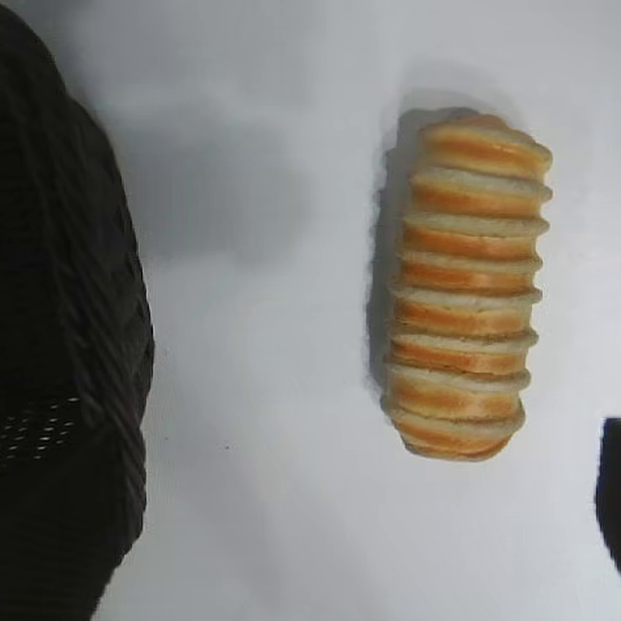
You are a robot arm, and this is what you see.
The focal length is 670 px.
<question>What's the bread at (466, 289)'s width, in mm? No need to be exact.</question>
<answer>about 58 millimeters</answer>
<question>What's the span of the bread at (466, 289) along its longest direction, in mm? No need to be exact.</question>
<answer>about 139 millimeters</answer>
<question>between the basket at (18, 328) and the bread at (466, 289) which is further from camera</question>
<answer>the basket</answer>
